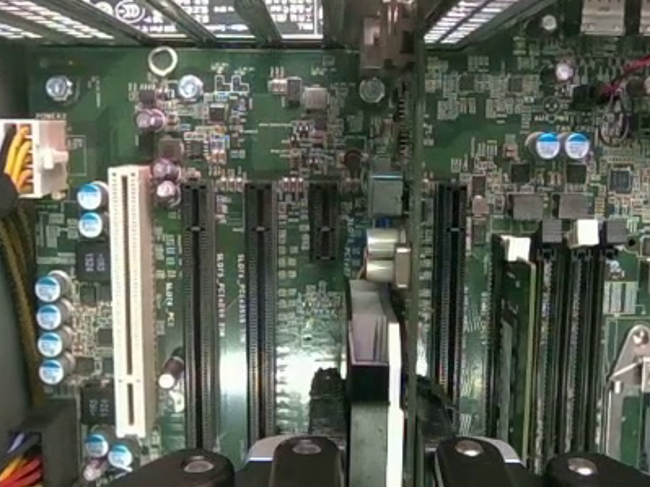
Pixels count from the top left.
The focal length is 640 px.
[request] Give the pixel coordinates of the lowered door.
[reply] no lowered door visible
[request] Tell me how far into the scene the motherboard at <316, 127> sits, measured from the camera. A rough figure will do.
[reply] 207 millimeters
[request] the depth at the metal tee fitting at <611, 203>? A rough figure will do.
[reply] no metal tee fitting in this image
